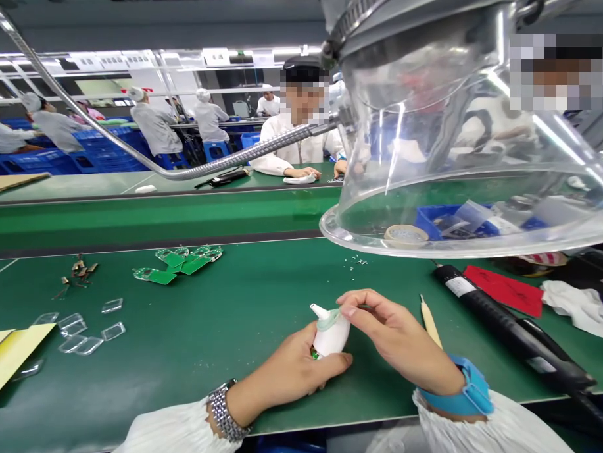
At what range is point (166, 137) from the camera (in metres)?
2.961

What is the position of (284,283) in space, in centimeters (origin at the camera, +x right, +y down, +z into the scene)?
(-3.0, 13.2, 35.7)

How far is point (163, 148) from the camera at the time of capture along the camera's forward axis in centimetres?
295.7

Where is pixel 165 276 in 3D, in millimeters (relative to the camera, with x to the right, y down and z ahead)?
(-249, 120, 365)

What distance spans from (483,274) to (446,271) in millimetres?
80

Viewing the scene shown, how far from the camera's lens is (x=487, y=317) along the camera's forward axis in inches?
11.09

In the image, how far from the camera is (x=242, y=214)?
608 millimetres

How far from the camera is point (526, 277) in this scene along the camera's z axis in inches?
14.45

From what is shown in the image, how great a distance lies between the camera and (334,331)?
214mm

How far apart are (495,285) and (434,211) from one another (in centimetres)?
20.7

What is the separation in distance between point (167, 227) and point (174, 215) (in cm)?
5.5

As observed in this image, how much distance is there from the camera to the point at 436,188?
0.857 m

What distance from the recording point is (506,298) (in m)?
0.321

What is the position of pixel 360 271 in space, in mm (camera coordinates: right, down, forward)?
(107, 109, 379)

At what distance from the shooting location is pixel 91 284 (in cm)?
36.4
